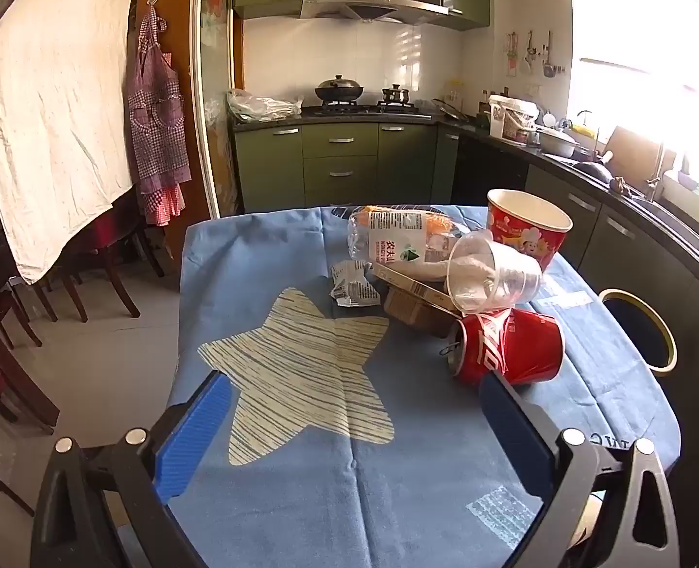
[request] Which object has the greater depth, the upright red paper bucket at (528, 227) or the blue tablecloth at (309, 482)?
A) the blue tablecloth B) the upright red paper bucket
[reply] B) the upright red paper bucket
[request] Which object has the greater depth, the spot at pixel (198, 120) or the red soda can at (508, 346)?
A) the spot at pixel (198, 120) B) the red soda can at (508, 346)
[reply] A) the spot at pixel (198, 120)
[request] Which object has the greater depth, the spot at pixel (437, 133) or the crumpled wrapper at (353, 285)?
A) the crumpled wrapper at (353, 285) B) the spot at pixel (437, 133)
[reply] B) the spot at pixel (437, 133)
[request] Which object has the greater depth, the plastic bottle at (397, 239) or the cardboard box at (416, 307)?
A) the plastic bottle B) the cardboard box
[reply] A) the plastic bottle
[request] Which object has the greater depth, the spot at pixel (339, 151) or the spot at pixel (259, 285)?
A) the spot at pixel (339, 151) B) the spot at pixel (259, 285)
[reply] A) the spot at pixel (339, 151)
